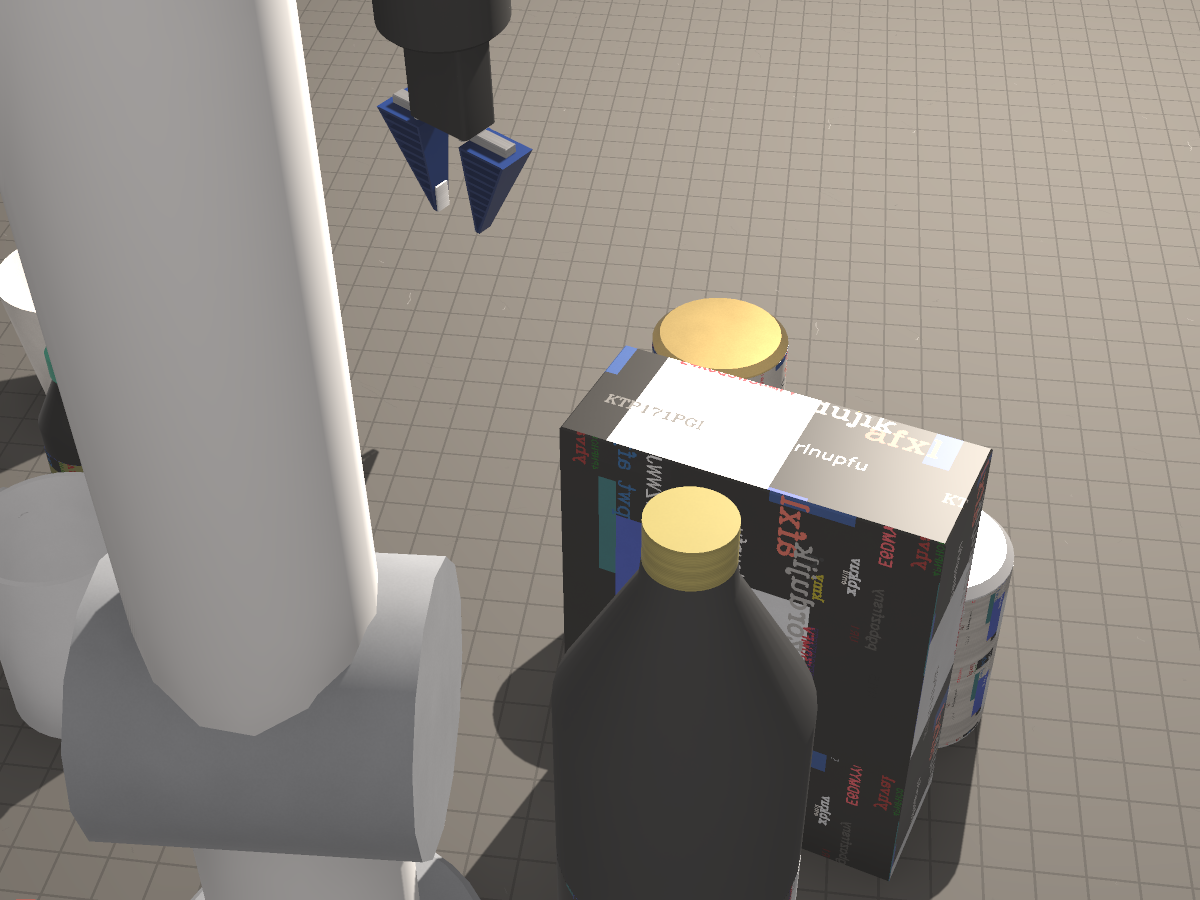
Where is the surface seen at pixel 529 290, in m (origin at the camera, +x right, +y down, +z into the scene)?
(-0.047, -0.107, 1.160)

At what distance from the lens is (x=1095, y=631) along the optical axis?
3.000ft

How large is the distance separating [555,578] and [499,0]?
30.9 centimetres

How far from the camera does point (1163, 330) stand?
1.123 metres

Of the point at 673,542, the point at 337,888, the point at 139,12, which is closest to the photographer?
the point at 139,12

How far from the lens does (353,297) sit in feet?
3.789

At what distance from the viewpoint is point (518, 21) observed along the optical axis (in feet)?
4.823

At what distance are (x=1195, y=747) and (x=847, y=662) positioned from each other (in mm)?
241

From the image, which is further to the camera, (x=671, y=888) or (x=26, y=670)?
(x=26, y=670)

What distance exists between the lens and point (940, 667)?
74.4 cm

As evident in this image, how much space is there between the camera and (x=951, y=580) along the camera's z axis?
698mm

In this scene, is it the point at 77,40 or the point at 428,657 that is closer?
the point at 77,40

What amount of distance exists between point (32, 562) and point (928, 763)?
0.455 m

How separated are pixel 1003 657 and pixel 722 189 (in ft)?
1.582

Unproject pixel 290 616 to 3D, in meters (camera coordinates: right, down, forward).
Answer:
(-0.096, 0.051, 0.533)

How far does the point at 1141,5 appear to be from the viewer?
1489mm

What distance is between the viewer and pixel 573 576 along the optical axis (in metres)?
0.764
